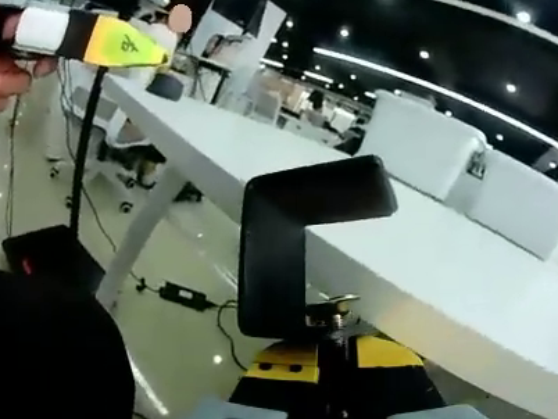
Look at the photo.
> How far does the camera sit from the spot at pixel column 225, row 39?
1778 millimeters, roughly.
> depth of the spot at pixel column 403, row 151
I'd estimate 939 millimeters.
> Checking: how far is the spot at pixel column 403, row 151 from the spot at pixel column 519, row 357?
It's about 957 millimeters.
